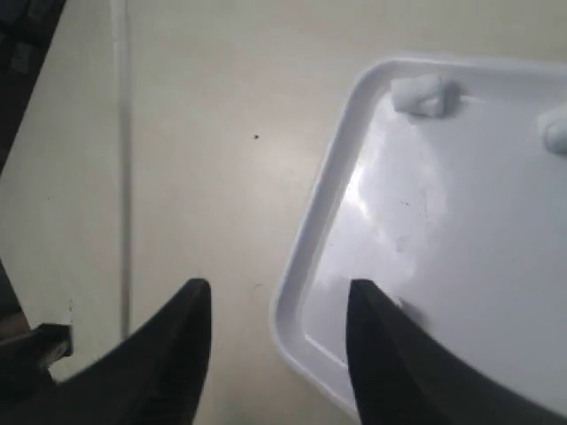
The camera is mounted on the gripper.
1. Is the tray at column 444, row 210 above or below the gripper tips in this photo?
above
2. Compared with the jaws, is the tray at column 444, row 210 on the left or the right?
right
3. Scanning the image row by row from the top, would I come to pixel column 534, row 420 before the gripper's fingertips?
no
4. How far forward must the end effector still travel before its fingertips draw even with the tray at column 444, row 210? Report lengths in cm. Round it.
10 cm
